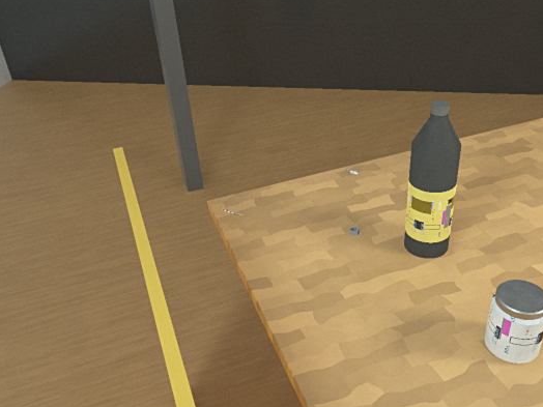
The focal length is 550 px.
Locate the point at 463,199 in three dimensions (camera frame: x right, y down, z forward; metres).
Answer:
(0.441, -0.009, 1.248)

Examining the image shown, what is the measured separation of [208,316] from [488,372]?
128.5 centimetres

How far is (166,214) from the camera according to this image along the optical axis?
2569 millimetres

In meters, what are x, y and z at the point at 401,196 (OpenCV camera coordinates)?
(0.305, -0.017, 1.278)

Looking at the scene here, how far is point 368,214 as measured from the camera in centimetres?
122.5

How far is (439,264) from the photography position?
1.067 m

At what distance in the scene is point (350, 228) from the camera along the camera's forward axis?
1.170m

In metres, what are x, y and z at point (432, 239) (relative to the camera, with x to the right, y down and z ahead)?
(0.313, 0.070, 1.058)

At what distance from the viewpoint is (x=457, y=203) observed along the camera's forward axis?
1.236 meters

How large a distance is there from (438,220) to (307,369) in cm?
38.2

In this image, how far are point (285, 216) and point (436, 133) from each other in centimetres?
41.6

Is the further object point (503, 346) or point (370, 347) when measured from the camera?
point (370, 347)

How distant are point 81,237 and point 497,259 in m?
1.905

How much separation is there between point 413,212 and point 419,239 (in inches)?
2.33

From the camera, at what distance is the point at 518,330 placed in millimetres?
815

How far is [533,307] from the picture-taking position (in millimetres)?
807

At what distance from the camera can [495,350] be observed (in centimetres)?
86.1

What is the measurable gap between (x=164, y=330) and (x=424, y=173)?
0.540m

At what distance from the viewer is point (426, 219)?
1035mm
